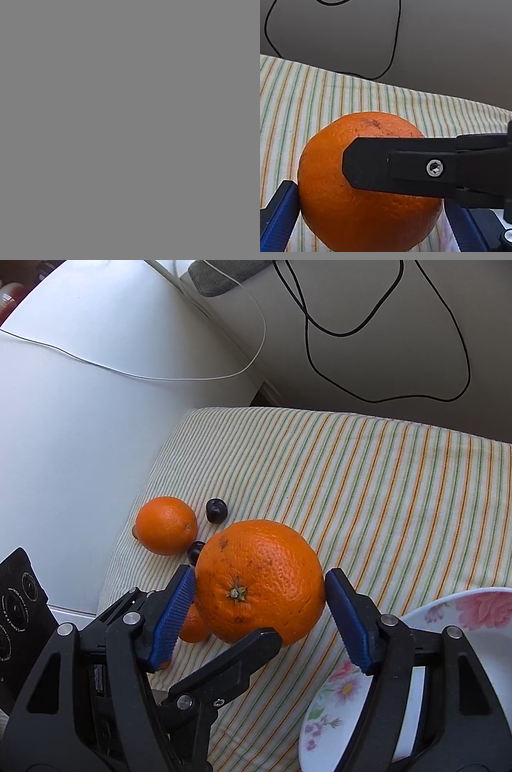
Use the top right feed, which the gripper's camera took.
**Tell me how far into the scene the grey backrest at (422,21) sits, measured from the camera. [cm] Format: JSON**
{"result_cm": 43.9}

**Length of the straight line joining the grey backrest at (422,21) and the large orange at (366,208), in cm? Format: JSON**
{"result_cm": 40.9}

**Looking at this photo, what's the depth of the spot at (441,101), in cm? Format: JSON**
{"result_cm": 30.8}

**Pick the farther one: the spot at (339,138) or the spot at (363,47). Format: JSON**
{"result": "spot at (363,47)"}

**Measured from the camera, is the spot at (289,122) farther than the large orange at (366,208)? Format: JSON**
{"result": true}

